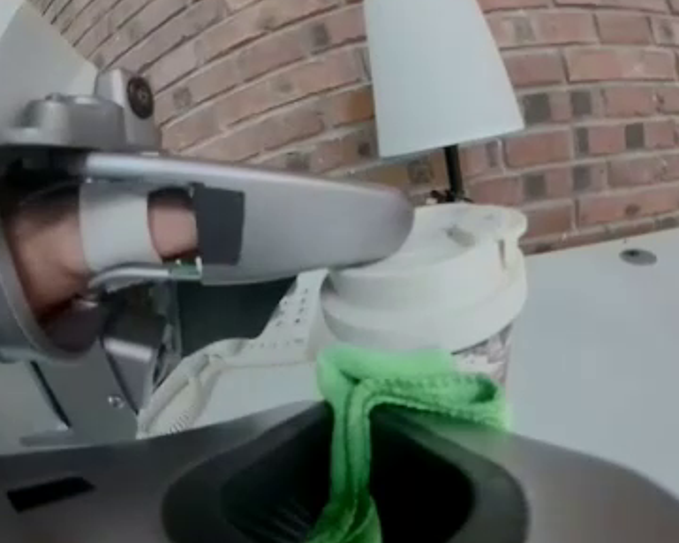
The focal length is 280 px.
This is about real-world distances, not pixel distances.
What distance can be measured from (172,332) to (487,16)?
1.650 ft

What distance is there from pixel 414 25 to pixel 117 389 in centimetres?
31.1

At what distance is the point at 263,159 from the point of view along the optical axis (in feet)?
1.47

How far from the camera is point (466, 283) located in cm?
8.0

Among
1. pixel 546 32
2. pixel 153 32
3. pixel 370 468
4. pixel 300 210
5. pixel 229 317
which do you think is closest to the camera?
pixel 300 210

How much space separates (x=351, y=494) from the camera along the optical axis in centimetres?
10.0

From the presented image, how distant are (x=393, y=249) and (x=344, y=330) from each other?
0.109 feet

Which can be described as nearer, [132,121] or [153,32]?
[132,121]

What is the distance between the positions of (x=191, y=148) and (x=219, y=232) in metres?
0.51

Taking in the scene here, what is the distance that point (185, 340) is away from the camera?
12.8cm

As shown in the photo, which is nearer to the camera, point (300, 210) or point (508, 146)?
point (300, 210)

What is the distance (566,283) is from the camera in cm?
32.5

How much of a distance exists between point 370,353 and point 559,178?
0.46 m

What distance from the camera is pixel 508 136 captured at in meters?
0.35

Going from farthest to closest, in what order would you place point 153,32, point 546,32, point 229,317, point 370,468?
point 153,32, point 546,32, point 229,317, point 370,468

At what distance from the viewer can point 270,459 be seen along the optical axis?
2.66 inches

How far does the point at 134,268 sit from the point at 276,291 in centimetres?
6.4

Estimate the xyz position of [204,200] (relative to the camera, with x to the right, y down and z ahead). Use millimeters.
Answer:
(-32, -17, 64)

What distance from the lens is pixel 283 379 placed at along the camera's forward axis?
0.34 m

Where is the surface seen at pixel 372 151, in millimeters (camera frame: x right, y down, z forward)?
(49, -182, 408)

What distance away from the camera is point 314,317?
37.8cm

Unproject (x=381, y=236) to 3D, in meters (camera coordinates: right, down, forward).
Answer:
(0.014, -0.012, 0.093)

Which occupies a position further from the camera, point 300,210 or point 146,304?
point 146,304
